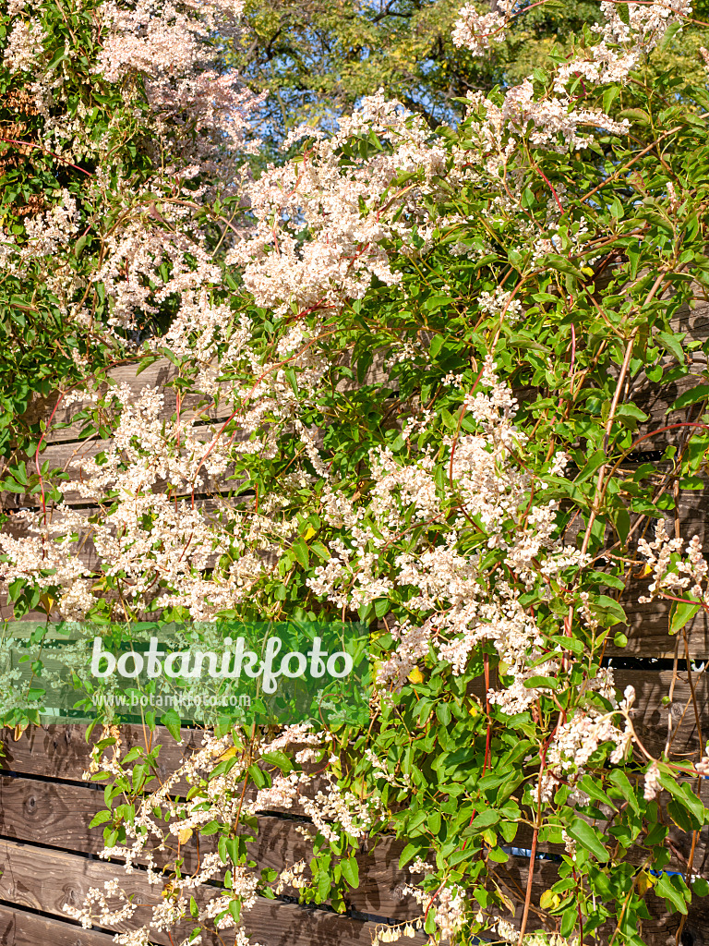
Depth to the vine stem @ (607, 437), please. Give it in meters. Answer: That's 1.71 m.
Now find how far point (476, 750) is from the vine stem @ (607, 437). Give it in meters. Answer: Roughly 0.62 m in a straight line.
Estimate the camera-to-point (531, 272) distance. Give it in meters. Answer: Estimated at 1.87 m.
